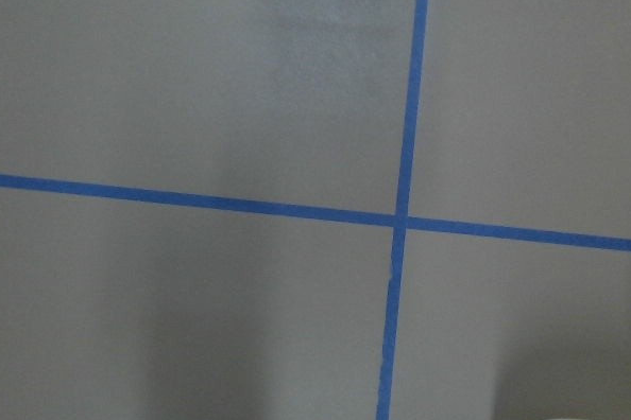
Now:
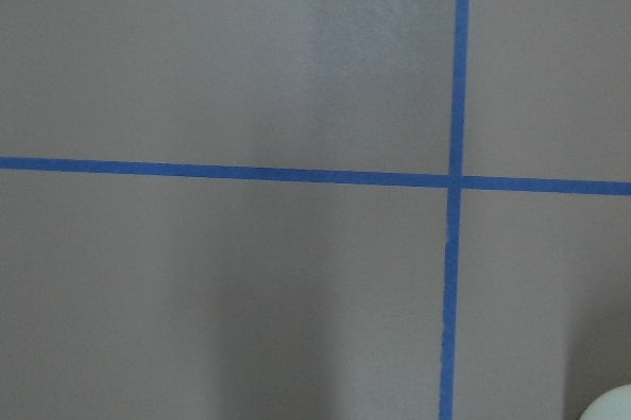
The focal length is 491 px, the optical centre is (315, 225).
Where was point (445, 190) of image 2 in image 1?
[391, 229]
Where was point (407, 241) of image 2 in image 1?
[352, 276]
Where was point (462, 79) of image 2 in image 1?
[412, 125]
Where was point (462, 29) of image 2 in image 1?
[415, 79]
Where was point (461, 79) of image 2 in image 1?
[411, 125]
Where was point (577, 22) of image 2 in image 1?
[518, 83]
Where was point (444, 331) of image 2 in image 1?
[383, 365]
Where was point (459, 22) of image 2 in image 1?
[412, 73]
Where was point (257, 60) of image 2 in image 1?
[218, 91]
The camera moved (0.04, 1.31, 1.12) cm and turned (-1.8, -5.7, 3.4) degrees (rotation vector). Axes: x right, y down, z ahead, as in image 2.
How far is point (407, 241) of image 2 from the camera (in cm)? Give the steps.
Match in image 1: (352, 276)
Lens distortion: small
Without the rotation = (352, 276) rotated by (1.8, 5.7, -3.4) degrees = (404, 257)
Parallax in y = 257 - 241 = 16 px
Pixels from centre = 257 - 225 = 32 px
Depth = (focal length * move down - pixels from centre * move ahead) / parallax = (491 * 1.31 - 32 * 1.12) / 16 = (643.21 - 35.84) / 16 = 607.37 / 16 = 38.0 cm
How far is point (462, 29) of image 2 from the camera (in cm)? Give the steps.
Match in image 1: (415, 79)
Lens distortion: small
Without the rotation = (415, 79) rotated by (1.8, 5.7, -3.4) degrees = (459, 51)
Parallax in y = 51 - 29 = 22 px
Pixels from centre = 51 - 225 = -174 px
Depth = (focal length * move down - pixels from centre * move ahead) / parallax = (491 * 1.31 - (-174) * 1.12) / 22 = (643.21 - (-194.88)) / 22 = 838.09 / 22 = 38.1 cm
